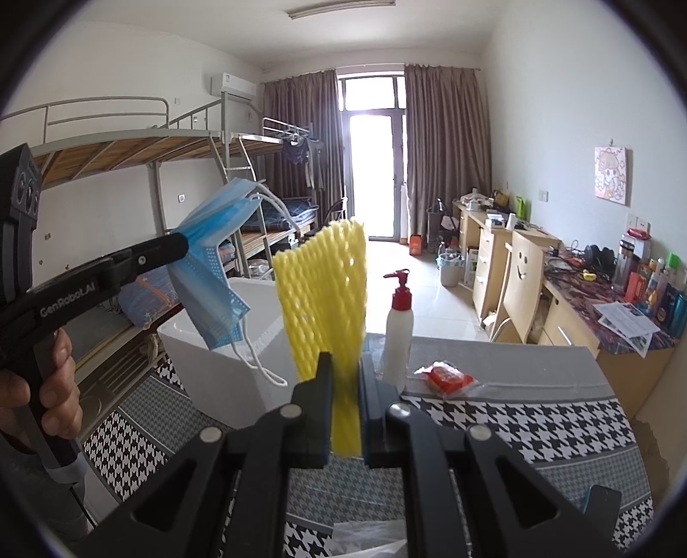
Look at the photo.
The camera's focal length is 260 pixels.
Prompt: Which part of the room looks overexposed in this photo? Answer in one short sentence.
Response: The glass door at the far end is overexposed by bright daylight.

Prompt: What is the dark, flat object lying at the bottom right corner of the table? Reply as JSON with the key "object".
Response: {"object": "smartphone"}

Prompt: Compared to the box at (223, 360), how much farther from the lens is the white pump bottle at (396, 330)?
Response: about 0.10 metres

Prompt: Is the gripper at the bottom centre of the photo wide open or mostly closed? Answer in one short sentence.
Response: It is mostly closed, with only a narrow gap between its jaws.

